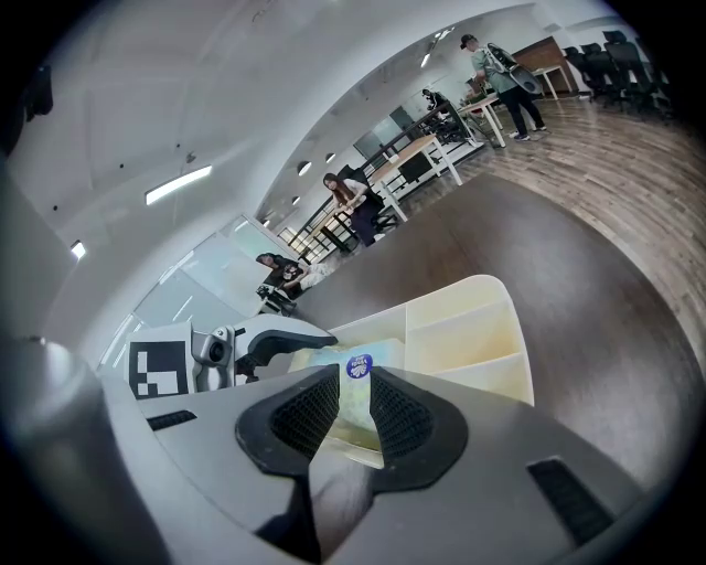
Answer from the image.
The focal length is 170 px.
(1) How far apart are point (381, 262) and point (446, 251) in real space, point to point? Use m. Reply in plain English.
Solution: A string stretched from point (381, 262) to point (446, 251) would measure 0.186 metres.
(2) What is the distance between the camera and point (249, 310)? Use m. Reply in plain English.
Solution: Point (249, 310) lies at roughly 2.793 metres from the camera.
(3) Give the depth of point (341, 309) relative to the camera. Use m. Reply in plain English.
Solution: Along the camera's viewing axis, point (341, 309) is 0.446 metres out.
(4) Is point (248, 172) further back in the scene than point (328, 313)?
Solution: yes
(5) nearer the camera? point (215, 168) or point (381, 262)
Reply in plain English.
Solution: From the camera's viewpoint, the closer of point (215, 168) and point (381, 262) is point (381, 262).
(6) What distance separates point (446, 251) from the camera? Use m. Reply in plain English.
Solution: Seen from the camera, point (446, 251) lies at a depth of 0.293 metres.
(7) Straight-line distance, point (328, 313) to point (248, 172)? Use m. Reply in plain English.
Solution: Between point (328, 313) and point (248, 172), the distance is 4.199 metres.
(8) I'd like to know the distance between point (341, 309) and point (215, 168). Use m. Reply in plain English.
Solution: Going straight from point (341, 309) to point (215, 168) covers 4.285 metres.
